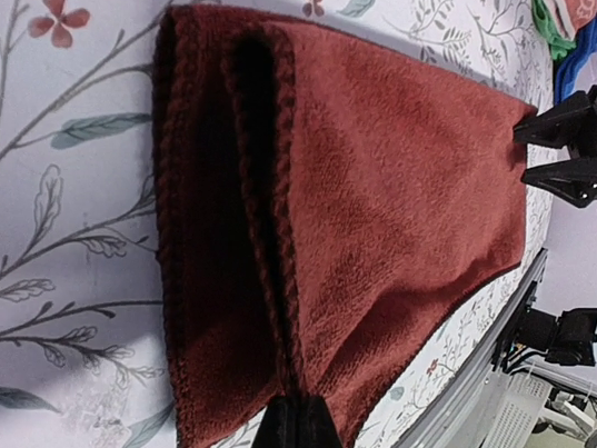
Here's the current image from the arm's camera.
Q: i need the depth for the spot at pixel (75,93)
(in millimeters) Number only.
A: 74
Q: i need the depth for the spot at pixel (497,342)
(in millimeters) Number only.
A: 473
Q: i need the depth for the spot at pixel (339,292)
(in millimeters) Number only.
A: 140
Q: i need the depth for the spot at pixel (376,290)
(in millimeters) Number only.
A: 161
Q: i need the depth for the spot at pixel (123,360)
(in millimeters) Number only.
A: 99
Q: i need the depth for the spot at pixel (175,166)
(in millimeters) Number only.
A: 93
